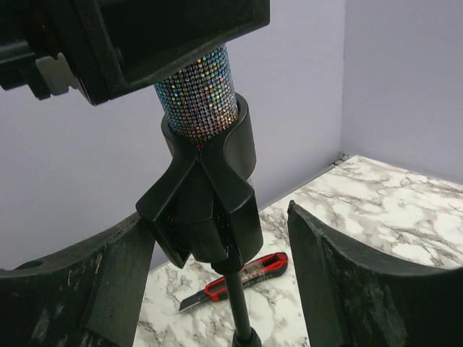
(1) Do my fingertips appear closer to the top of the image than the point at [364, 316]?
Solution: yes
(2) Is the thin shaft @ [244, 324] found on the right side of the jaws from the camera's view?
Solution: yes
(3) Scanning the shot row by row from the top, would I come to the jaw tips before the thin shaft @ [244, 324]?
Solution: yes
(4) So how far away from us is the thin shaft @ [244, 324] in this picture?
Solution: 8.1 inches
